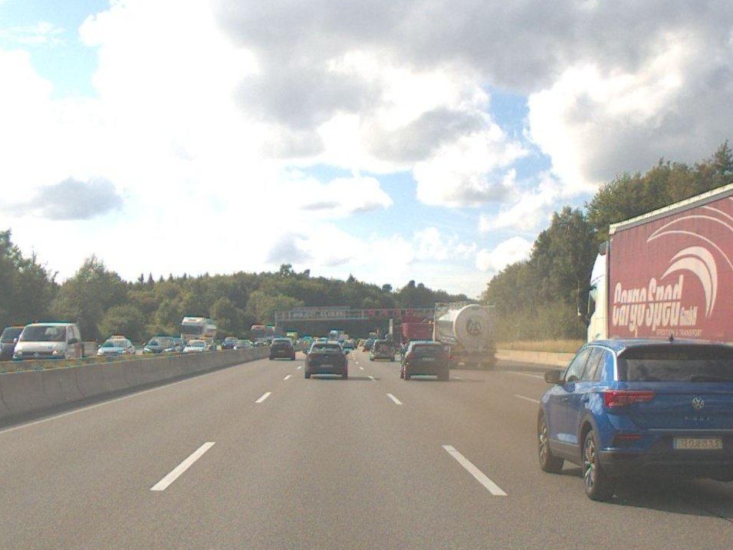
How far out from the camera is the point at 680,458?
10.2 meters

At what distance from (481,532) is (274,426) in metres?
11.9

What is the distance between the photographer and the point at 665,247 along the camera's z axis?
79.3ft

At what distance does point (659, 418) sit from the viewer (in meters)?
10.4

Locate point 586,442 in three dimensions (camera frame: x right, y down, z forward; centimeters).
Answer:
(223, 163, 1255)

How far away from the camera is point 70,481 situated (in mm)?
13141

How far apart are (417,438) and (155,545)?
408 inches

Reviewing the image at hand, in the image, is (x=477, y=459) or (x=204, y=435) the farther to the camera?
(x=204, y=435)

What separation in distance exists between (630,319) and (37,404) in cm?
1272

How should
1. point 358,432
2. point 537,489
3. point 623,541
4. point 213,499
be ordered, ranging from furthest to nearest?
point 358,432 > point 537,489 > point 213,499 > point 623,541

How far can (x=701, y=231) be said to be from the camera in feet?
71.6

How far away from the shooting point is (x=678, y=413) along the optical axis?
33.8 ft

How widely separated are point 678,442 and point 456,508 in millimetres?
2110

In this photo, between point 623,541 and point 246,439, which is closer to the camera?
point 623,541

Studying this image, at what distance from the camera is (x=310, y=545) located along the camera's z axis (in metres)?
9.21

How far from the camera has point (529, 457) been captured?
53.3ft

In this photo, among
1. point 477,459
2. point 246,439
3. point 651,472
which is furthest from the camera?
point 246,439

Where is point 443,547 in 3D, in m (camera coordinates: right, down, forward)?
(0.57, 1.91, 9.02)

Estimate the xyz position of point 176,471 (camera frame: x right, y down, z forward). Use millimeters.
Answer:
(-2185, 2152, 14178)

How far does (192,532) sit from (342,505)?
1994 mm

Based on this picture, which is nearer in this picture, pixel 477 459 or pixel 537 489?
pixel 537 489

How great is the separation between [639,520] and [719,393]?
1.22 meters

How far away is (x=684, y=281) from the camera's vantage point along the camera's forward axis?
75.0 ft
